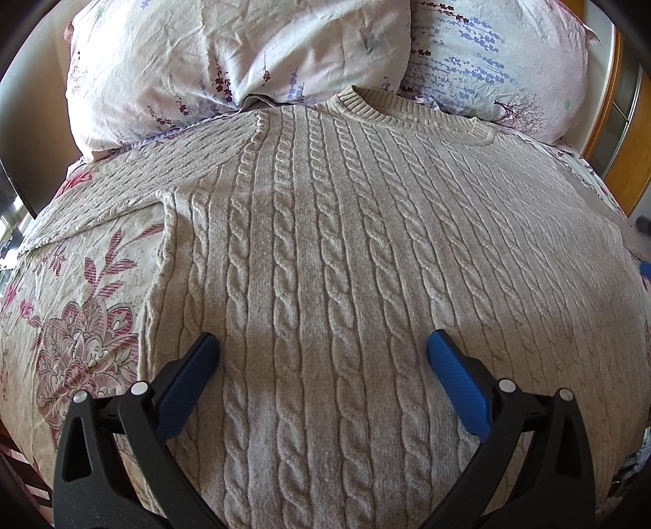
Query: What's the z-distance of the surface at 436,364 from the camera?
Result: 4.0 in
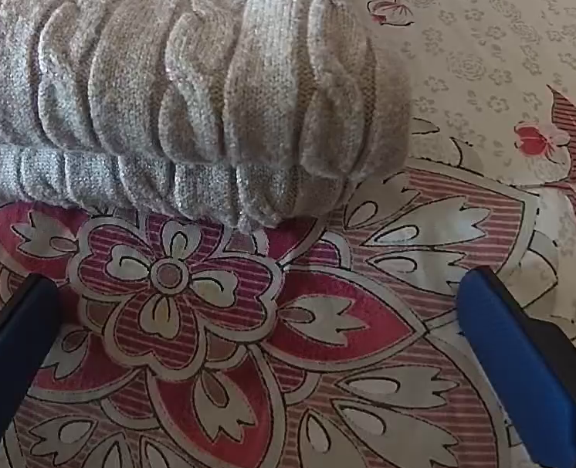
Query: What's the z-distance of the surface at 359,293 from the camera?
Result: 4.8 in
